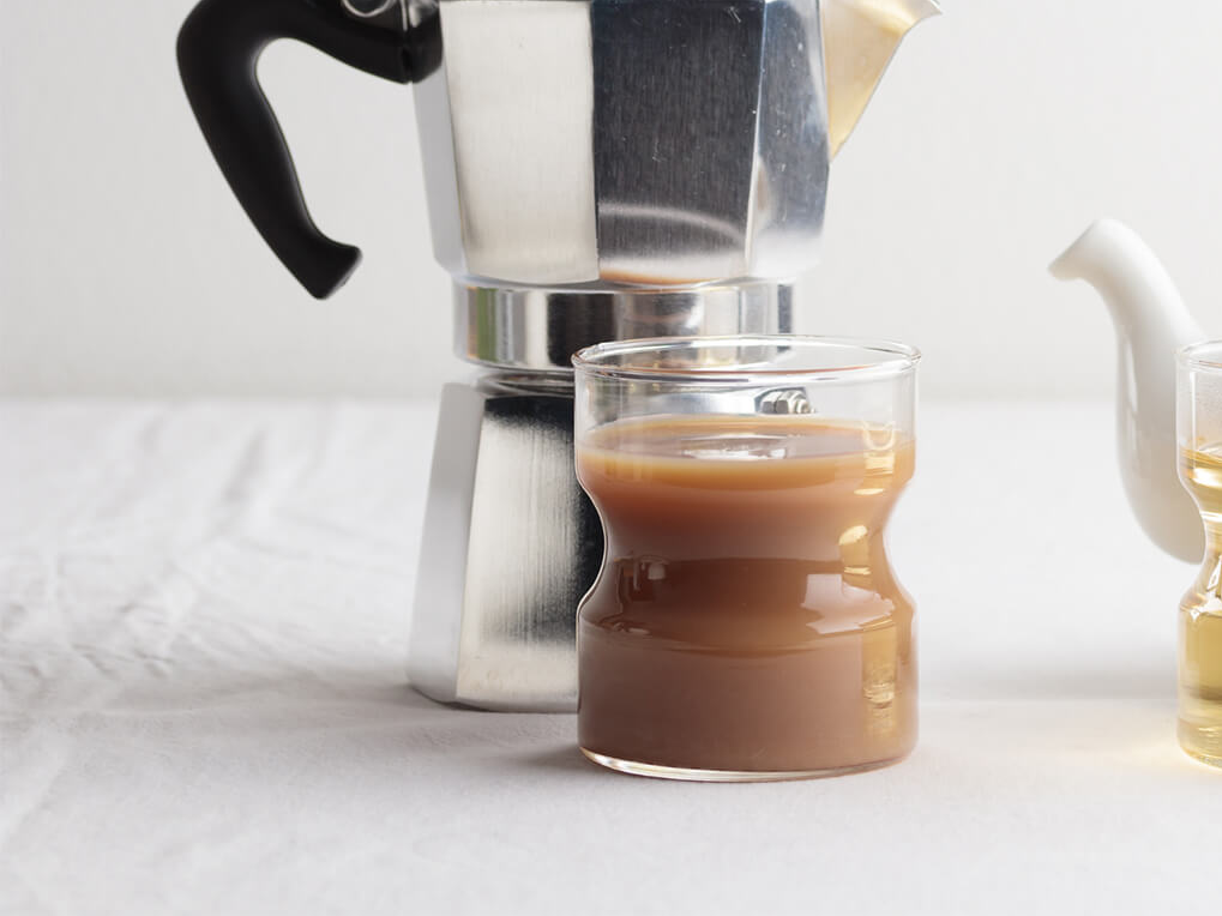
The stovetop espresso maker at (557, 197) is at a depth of 31.9 inches.
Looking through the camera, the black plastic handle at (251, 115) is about 32.4 inches away.
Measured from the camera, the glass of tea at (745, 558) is 29.0 inches away.
